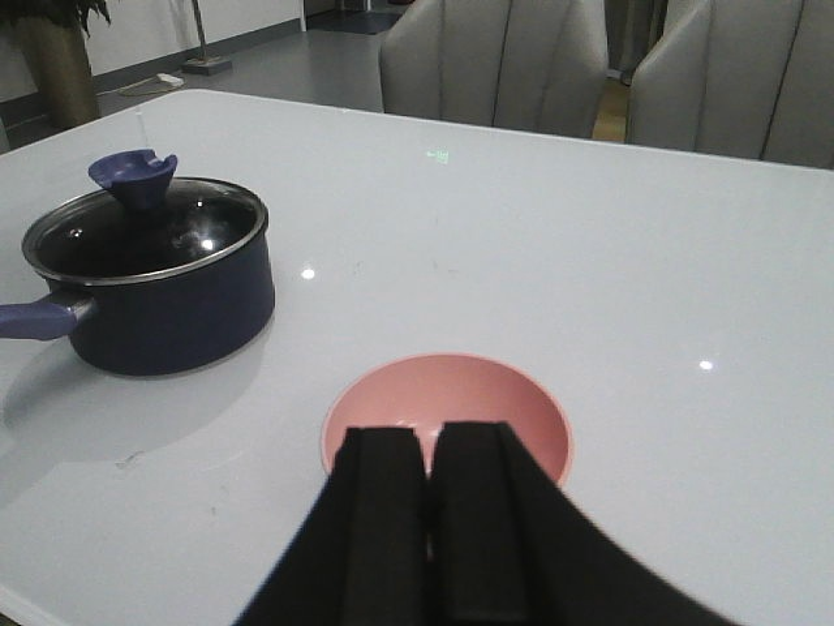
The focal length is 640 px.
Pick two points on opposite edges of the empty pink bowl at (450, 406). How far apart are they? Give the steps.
Actual span: about 13.1 cm
Edges: (330, 409), (567, 422)
Apparent span = sqrt((567 - 330)^2 + (422 - 409)^2) = 237 px
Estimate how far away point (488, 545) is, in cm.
8.4
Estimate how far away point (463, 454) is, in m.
0.104
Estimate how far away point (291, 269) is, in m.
0.606
